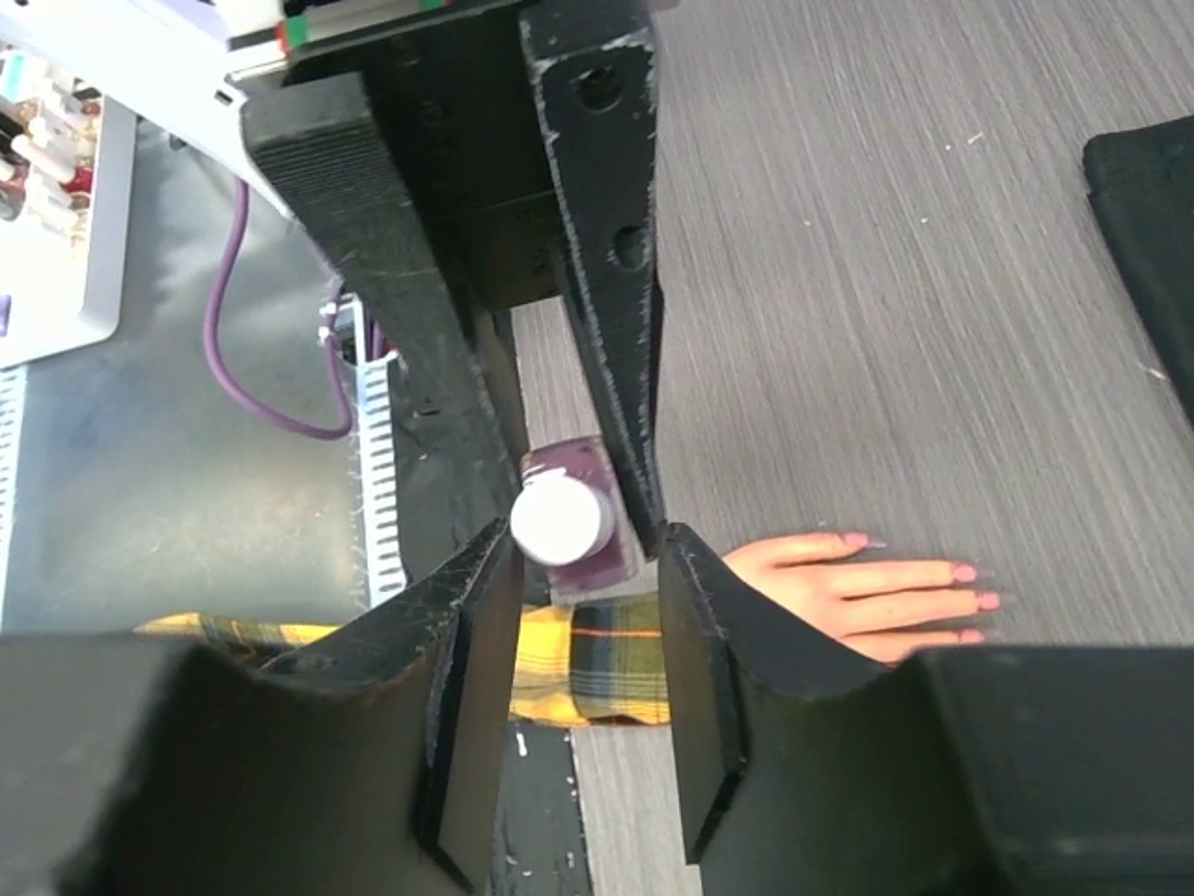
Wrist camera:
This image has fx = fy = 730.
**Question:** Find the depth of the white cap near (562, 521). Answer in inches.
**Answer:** Approximately 5.1 in.

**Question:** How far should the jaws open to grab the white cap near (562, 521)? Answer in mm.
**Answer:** Probably around 18 mm.

